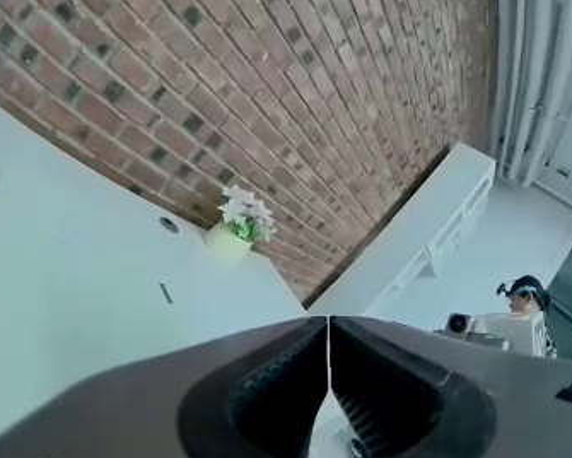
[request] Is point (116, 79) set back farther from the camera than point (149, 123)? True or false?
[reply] False
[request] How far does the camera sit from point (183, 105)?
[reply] Approx. 57.9 cm
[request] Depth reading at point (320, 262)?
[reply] Approx. 136.3 cm
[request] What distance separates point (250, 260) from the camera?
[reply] Approx. 89.7 cm
